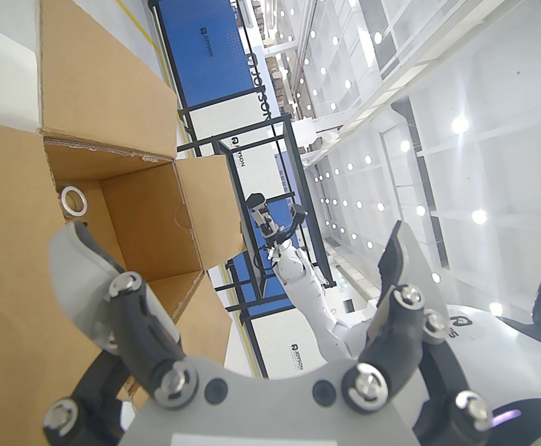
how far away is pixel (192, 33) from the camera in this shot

That's 2909 mm.

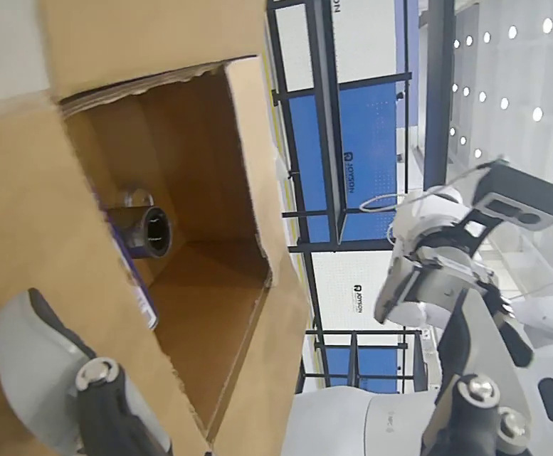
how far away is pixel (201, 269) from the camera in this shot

That's 439 mm.

